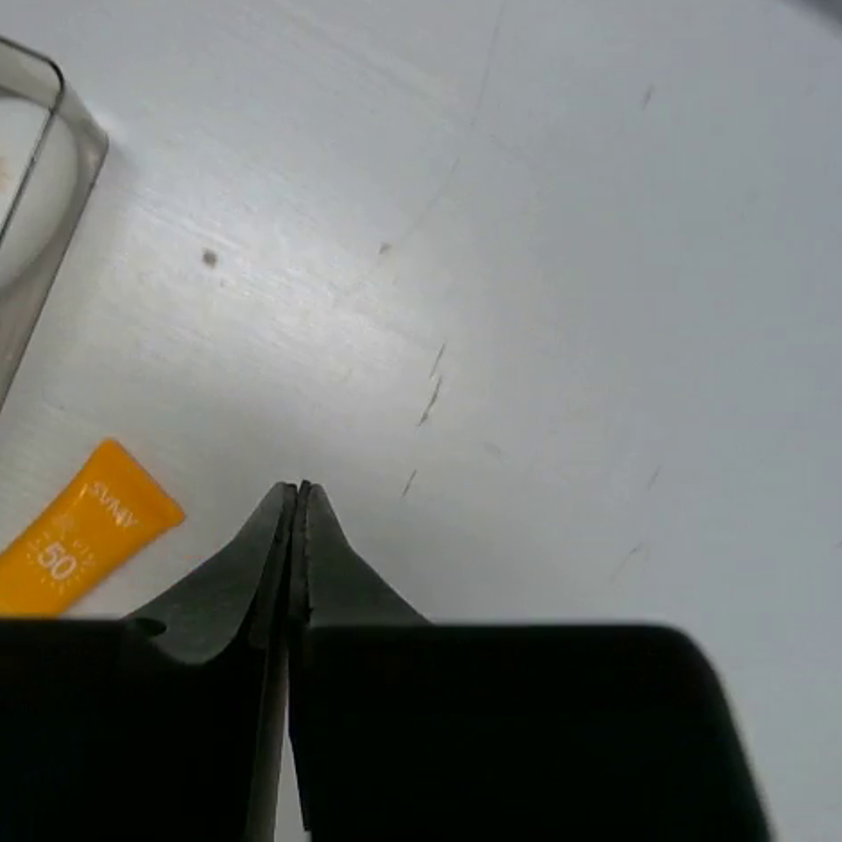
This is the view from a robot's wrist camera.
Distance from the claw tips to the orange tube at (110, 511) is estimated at 15.8 cm.
